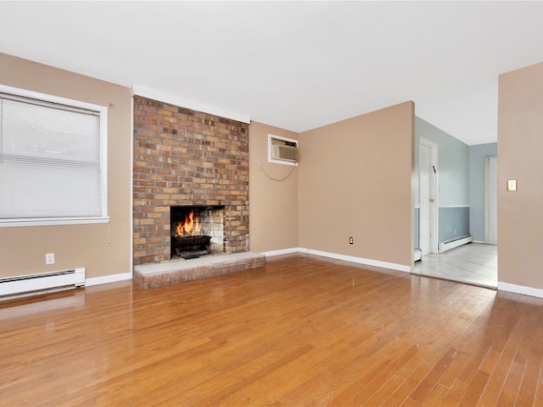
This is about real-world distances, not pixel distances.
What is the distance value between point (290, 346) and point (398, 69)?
3080 millimetres

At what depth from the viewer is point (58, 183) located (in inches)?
115

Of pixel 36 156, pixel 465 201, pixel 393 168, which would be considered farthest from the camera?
pixel 465 201

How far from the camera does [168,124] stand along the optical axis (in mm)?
3705

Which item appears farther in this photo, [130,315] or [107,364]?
[130,315]

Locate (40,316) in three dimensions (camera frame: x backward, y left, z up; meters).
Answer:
(-2.26, 2.07, -1.02)

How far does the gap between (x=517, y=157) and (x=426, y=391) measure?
2.98 m

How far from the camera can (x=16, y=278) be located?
265 centimetres

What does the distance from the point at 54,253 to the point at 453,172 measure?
7.61m

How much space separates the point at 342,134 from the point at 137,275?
4003 millimetres

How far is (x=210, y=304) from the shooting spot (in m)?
2.60

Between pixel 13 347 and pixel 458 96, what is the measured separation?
550cm

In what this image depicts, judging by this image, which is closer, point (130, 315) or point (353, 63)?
point (130, 315)

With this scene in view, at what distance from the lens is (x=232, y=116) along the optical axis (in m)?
4.41

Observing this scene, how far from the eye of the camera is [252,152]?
188 inches

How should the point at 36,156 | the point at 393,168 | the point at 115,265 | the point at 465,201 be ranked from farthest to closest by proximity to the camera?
the point at 465,201, the point at 393,168, the point at 115,265, the point at 36,156

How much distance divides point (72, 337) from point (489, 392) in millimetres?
2735

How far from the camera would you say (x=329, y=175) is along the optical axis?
4.96 m

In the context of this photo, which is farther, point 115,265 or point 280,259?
point 280,259

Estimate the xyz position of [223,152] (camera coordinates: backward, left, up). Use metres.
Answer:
(-4.33, 0.81, 0.87)

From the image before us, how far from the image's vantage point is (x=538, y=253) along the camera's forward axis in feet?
9.45

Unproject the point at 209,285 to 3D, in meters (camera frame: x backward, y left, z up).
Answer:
(-3.21, 0.78, -1.03)

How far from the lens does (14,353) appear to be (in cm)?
171
